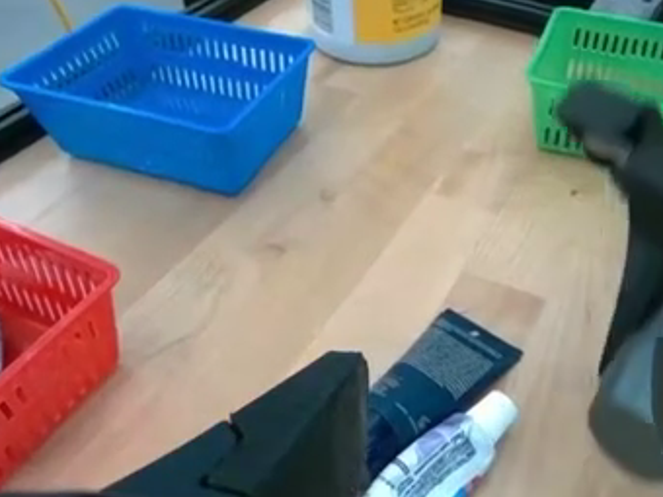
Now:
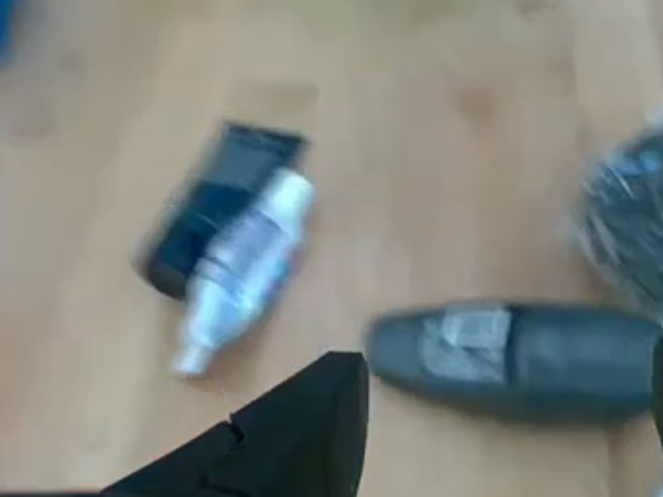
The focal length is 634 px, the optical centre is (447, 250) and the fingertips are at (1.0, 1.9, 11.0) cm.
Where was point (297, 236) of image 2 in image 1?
[484, 458]
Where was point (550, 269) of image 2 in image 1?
out of view
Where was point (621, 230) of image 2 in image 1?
out of view
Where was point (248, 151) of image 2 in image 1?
[459, 346]
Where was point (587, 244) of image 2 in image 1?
out of view
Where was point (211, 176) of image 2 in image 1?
[417, 361]
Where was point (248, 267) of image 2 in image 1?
[427, 480]
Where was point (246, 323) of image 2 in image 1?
out of view
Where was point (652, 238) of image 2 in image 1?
out of view
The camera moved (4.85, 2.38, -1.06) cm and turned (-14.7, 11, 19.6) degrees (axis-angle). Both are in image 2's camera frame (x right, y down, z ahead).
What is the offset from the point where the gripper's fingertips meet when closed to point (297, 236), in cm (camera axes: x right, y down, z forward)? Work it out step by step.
In image 1: (484, 458)
Lens distortion: small
Without the rotation = (484, 458) rotated by (14.7, -11, -19.6) degrees = (402, 288)
Shift in x = 402 − 297 = 105 px
Pixels from centre = 402 − 447 = -45 px
Depth = (focal length × move right − pixels from centre × move ahead) / shift = (634 × 4.85 − (-45) × (-1.06)) / 105 = (3074.9 − 47.7) / 105 = 3027.2 / 105 = 28.8 cm
Right of the camera = (x − centre x) × depth / focal length = (297 − 447) × 28.8 / 634 = -6.8 cm
Down from the camera = (y − centre y) × depth / focal length = (236 − 250) × 28.8 / 634 = -0.6 cm
Offset = (right, down, depth) − fingertips = (-6.8, -0.6, 28.8) − (1.0, 1.9, 11.0) = (-7.8, -2.5, 17.8) cm
Between the fingers? no
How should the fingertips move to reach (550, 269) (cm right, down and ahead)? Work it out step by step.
In image 1: out of view, so can't triangulate
Depth by eye ≈ 28.1 cm
Right of the camera = (x − centre x) × depth / focal length = (550 − 447) × 28.1 / 634 = 4.6 cm
Down from the camera = (y − centre y) × depth / focal length = (269 − 250) × 28.1 / 634 = 0.8 cm
Offset = (right, down, depth) − fingertips = (4.6, 0.8, 28.1) − (1.0, 1.9, 11.0) = (3.6, -1.1, 17.1) cm
Between the fingers? no
